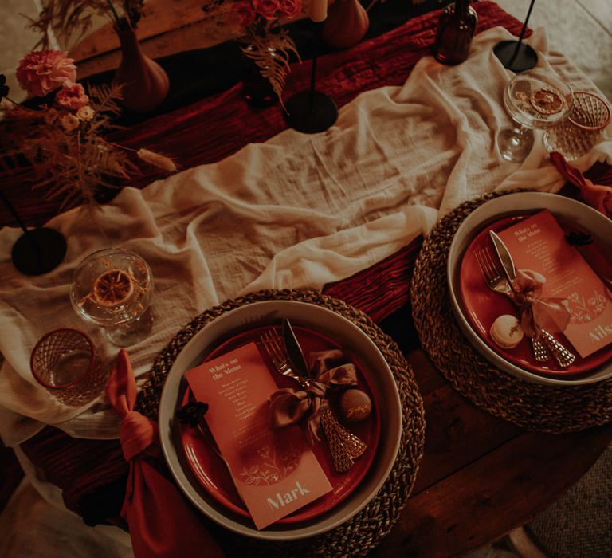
What's the as-the-crow-flies distance from the silver knife located at (546,335) to the terracotta menu card located at (252,438) in centimetres? approx. 41.4 cm
What's the as-the-crow-flies distance from the red charger plate located at (217,466) to the silver fork located at (505,289) in centimetres? approx. 45.6 cm
What's the as-the-crow-flies distance from the rust coloured napkin located at (151,486) to pixel (449,438) in centimetres? approx. 39.6 cm
What's the as-the-crow-flies distance from pixel (453,76) to the woven rattan placemat located at (404,462) in centimetres? approx. 69.7 cm
What's the as-the-crow-flies distance from pixel (323,320) to pixel (486,430) in centimetres? approx. 26.7 cm
Tell me the distance from the viewpoint to the terracotta menu card located at (252,438). Measure in centimetres. approx. 96.1 cm
